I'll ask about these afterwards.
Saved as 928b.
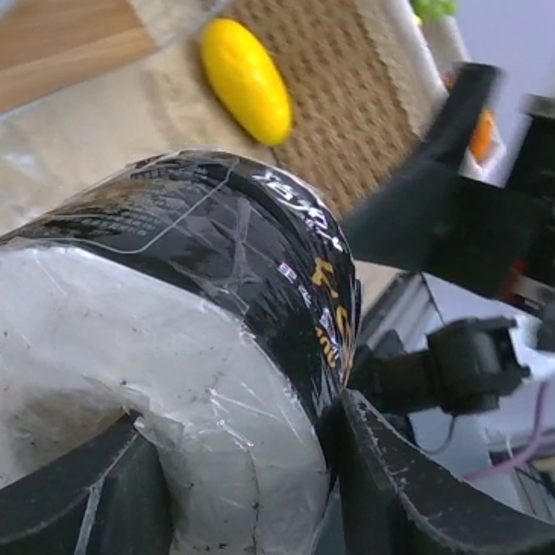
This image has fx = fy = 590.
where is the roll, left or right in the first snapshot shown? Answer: Left
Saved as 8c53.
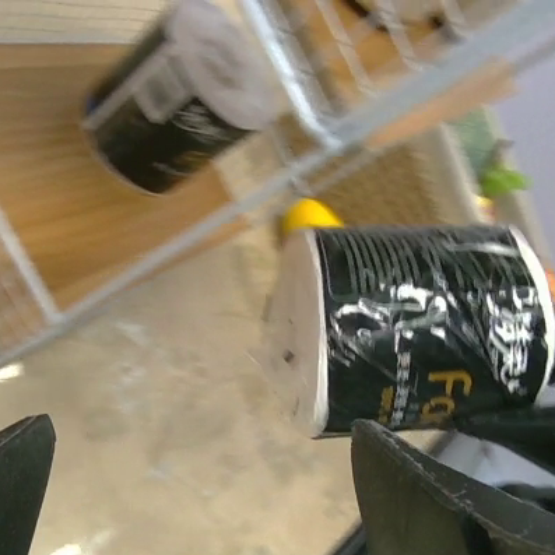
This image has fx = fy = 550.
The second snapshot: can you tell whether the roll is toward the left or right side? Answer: Right
